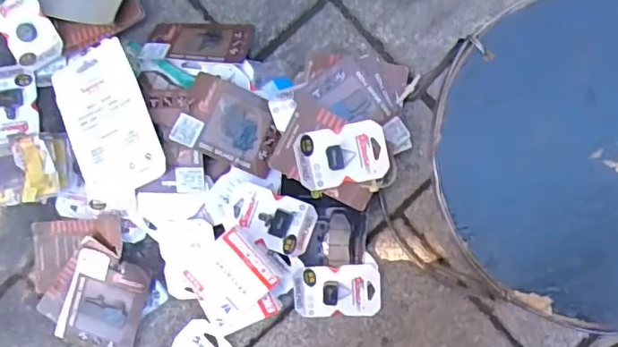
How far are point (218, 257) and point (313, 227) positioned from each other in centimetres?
11.0

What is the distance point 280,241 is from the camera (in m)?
0.625

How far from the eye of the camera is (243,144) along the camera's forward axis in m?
0.616

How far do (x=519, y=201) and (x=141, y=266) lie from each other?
43.9cm

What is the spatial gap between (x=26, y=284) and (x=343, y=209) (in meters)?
0.391

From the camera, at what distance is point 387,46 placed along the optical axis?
661 mm

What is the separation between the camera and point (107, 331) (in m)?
0.638

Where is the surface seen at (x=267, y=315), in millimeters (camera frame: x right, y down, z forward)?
(-47, 160, 623)

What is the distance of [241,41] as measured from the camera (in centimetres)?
64.4

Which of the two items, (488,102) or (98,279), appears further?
(98,279)

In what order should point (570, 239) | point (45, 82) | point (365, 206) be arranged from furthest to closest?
point (45, 82) > point (365, 206) > point (570, 239)

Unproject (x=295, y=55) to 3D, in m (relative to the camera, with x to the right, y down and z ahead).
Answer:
(-0.017, -0.143, 0.667)

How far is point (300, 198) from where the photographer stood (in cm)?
62.8

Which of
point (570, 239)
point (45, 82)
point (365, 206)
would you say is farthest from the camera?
point (45, 82)

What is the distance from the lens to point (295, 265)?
626 millimetres

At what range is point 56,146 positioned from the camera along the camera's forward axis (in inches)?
25.45

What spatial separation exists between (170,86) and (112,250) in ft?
0.650

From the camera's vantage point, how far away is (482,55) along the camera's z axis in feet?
1.224

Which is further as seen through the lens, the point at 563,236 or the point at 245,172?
the point at 245,172

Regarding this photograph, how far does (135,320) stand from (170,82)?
278 millimetres

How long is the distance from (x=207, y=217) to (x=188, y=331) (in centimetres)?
13.7

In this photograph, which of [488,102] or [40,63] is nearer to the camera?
[488,102]

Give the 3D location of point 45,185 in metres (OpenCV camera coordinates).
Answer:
(-0.307, 0.014, 0.643)
